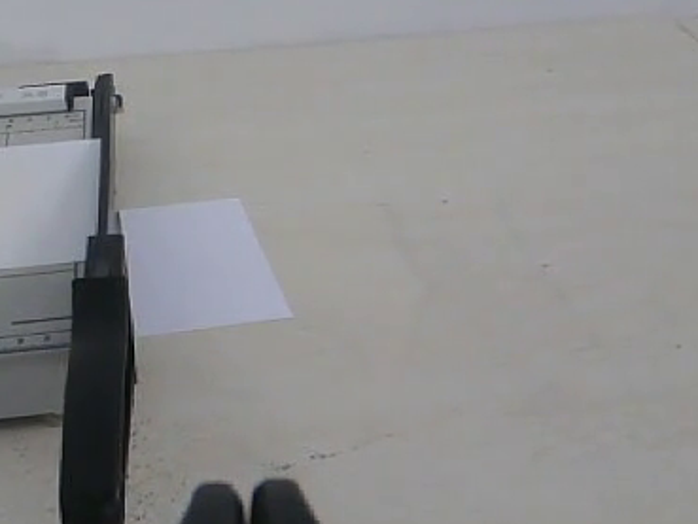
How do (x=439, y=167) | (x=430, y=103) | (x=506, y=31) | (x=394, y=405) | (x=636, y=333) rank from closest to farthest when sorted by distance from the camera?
(x=394, y=405)
(x=636, y=333)
(x=439, y=167)
(x=430, y=103)
(x=506, y=31)

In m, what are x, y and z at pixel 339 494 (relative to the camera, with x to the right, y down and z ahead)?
(-0.003, 0.085, 0.339)

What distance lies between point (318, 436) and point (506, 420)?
0.074 metres

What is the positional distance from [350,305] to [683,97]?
296mm

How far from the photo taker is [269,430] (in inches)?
14.33

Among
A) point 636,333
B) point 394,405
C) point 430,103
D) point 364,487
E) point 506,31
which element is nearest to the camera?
point 364,487

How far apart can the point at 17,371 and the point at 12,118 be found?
0.198 meters

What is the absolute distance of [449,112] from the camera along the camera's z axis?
0.589m

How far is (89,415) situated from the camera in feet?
0.894

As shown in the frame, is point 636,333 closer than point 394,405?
No

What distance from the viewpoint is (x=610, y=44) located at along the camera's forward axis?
26.66 inches

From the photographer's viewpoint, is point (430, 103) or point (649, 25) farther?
point (649, 25)

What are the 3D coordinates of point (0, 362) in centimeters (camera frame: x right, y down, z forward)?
(-13.1, 3.8, 34.0)

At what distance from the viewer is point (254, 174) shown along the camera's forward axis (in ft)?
1.726

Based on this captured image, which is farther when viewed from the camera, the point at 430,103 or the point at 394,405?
the point at 430,103

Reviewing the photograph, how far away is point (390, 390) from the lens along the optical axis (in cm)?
38.5

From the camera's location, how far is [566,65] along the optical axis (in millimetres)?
647

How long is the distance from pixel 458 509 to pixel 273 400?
0.087m

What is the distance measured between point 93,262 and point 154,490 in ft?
0.293

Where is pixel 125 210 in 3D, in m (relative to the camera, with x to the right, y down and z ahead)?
(-0.120, -0.028, 0.493)

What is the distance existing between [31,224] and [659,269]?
11.52 inches

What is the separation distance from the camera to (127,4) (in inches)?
24.63

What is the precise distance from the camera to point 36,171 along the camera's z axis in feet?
1.468
